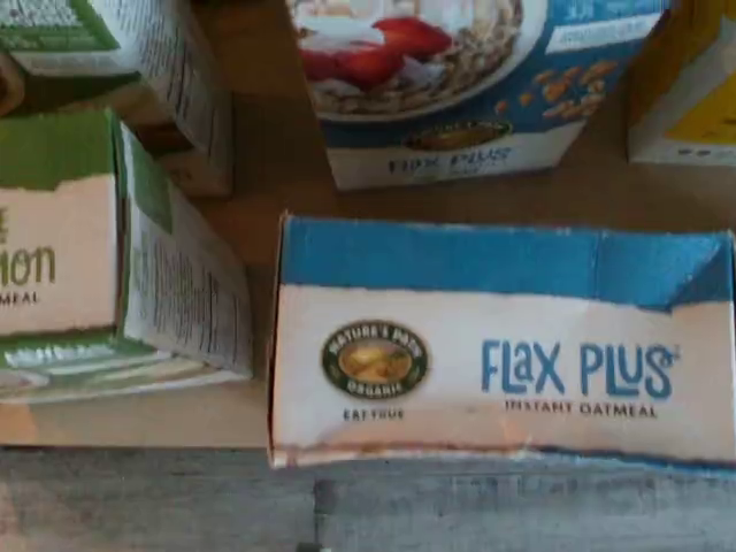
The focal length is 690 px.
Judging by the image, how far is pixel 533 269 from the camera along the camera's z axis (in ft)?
0.629

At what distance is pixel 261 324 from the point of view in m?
0.386

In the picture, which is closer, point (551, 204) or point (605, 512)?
point (551, 204)

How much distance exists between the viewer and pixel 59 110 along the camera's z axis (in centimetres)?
27.4

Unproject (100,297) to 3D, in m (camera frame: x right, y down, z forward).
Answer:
(-0.073, 0.002, 0.184)

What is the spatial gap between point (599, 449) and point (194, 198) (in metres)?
0.281

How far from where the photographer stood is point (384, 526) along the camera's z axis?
0.447 metres

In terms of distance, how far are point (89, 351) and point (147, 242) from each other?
3.7 cm

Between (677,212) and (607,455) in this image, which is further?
(677,212)

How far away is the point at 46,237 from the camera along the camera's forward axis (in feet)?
0.619

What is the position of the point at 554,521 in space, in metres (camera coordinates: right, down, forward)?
(0.114, 0.149, 0.447)

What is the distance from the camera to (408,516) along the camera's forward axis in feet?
1.469

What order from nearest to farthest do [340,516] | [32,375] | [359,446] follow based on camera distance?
[359,446], [32,375], [340,516]

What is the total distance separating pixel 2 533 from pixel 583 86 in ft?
1.436

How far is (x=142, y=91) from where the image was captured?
0.871 feet

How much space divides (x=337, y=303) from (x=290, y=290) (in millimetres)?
13

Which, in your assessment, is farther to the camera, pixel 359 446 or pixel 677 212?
pixel 677 212

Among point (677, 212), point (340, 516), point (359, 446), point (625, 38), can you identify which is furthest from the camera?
point (340, 516)

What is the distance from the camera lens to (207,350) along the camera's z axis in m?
0.274

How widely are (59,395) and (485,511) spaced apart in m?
0.270

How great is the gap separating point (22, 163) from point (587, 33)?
0.188 m

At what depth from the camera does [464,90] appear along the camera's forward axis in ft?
0.903

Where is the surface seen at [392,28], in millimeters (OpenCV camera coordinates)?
(5, -84, 226)
